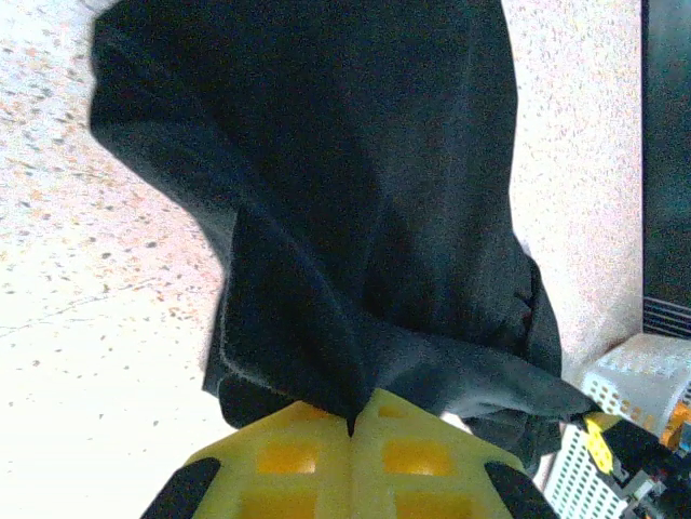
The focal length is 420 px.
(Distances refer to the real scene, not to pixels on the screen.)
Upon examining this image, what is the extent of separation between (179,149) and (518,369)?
341 millimetres

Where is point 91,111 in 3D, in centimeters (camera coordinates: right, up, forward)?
(-9.8, 5.7, 16.0)

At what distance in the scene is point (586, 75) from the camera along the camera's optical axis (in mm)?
360

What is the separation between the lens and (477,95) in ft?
0.94

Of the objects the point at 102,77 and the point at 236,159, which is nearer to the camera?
the point at 102,77

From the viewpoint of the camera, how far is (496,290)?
367 millimetres

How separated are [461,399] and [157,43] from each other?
30.2 cm

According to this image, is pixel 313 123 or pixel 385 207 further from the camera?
pixel 385 207

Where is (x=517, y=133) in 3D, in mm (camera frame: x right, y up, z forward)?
(135, 98, 327)

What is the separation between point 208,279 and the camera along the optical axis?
8.30 inches

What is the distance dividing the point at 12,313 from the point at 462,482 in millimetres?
184

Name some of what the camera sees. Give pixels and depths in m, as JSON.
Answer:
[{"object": "white basket", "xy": [637, 378], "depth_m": 0.509}, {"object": "black t-shirt", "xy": [356, 185], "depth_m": 0.239}]

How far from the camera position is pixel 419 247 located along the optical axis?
0.937 ft

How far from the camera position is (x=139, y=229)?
18.5 centimetres

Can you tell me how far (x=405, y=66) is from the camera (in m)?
0.24

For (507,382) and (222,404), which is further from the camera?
(507,382)

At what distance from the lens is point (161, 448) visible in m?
0.22

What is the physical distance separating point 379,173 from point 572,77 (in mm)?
223
